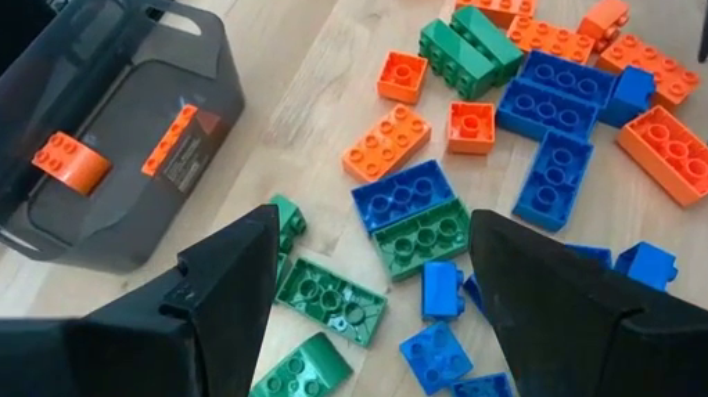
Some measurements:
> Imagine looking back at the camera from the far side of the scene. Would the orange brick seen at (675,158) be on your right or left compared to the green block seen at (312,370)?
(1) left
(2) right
1
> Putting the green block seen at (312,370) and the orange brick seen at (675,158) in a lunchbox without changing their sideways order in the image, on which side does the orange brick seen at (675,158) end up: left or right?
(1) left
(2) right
2
